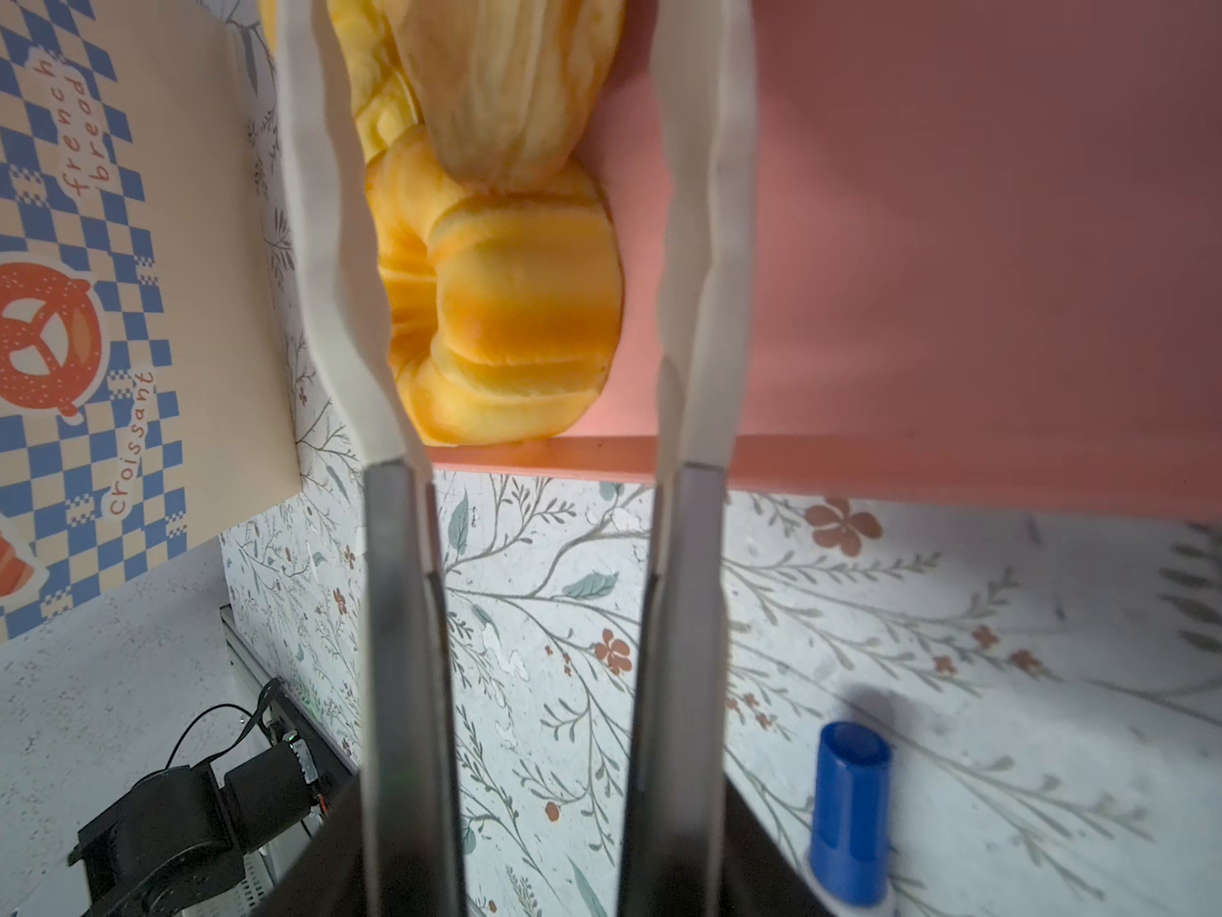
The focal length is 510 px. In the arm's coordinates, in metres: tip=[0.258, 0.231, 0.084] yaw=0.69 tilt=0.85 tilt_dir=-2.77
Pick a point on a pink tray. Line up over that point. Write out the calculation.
Pink tray: at (1018, 179)
Going straight down, the gripper lands at: (725, 599)
Error right in the picture ≈ 0.046 m
Error up in the picture ≈ 0.092 m
Picture right, in the arm's axes = (cos(yaw), sin(yaw)) = (cos(0.69), sin(0.69)) = (0.771, 0.637)
Picture up, in the arm's axes = (-sin(yaw), cos(yaw)) = (-0.637, 0.771)
Move = error right × picture right + error up × picture up = 0.046 × (0.771, 0.637) + 0.092 × (-0.637, 0.771) = (-0.023, 0.100) m
New position = tip + move = (0.258, 0.231) + (-0.023, 0.100) = (0.235, 0.331) m
Distance to move = √((-0.023)² + 0.100²) = 0.103 m
Lined up already (within 0.02 m)? 0.103 ≥ 0.02, so no
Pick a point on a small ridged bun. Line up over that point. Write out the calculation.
Small ridged bun: at (499, 269)
Going straight down, the gripper lands at: (725, 599)
Error right in the picture ≈ -0.040 m
Error up in the picture ≈ 0.081 m
Picture right, in the arm's axes = (cos(yaw), sin(yaw)) = (cos(0.69), sin(0.69)) = (0.771, 0.637)
Picture up, in the arm's axes = (-sin(yaw), cos(yaw)) = (-0.637, 0.771)
Move = error right × picture right + error up × picture up = -0.040 × (0.771, 0.637) + 0.081 × (-0.637, 0.771) = (-0.082, 0.037) m
New position = tip + move = (0.258, 0.231) + (-0.082, 0.037) = (0.176, 0.268) m
Distance to move = √((-0.082)² + 0.037²) = 0.090 m
Lined up already (within 0.02 m)? 0.090 ≥ 0.02, so no
